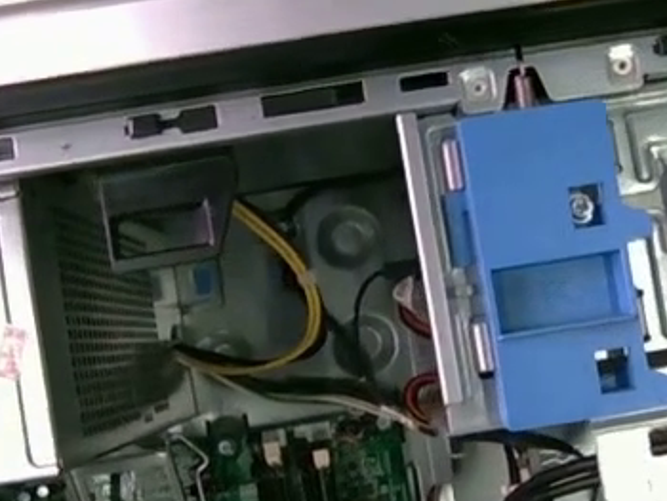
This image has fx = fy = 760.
The estimated depth of point column 54, row 305 from the camera is 22 cm.
The camera is separated from point column 565, row 155 by 19 cm.
The segment joining point column 565, row 155 and point column 63, row 160 has a length of 13 cm.
Relative to the camera, point column 284, row 338 sits at a depth of 36 cm.
The z-distance from the camera to point column 63, row 160 is 20 cm.
